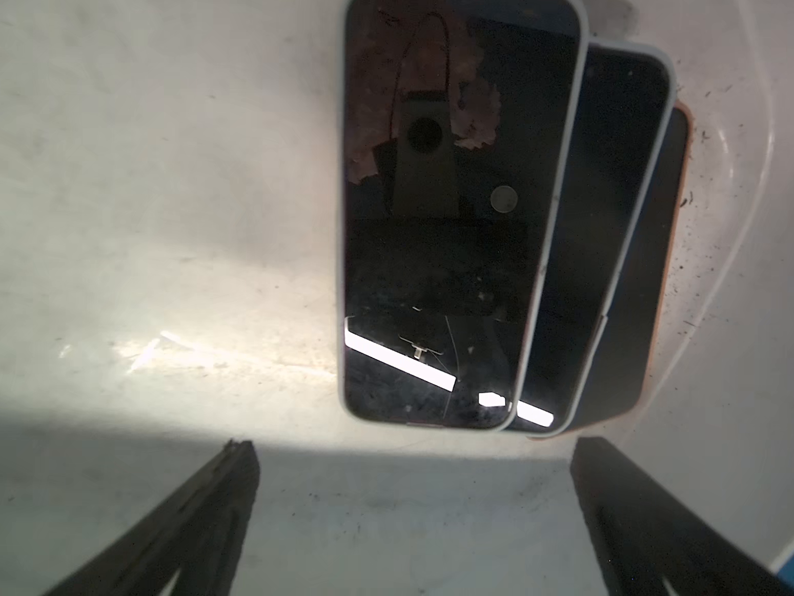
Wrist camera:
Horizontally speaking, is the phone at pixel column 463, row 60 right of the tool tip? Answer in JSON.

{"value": true}

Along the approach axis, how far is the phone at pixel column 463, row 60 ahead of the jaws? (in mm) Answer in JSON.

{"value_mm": 59}

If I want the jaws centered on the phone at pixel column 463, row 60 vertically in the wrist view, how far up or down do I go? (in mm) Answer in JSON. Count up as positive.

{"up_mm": 95}

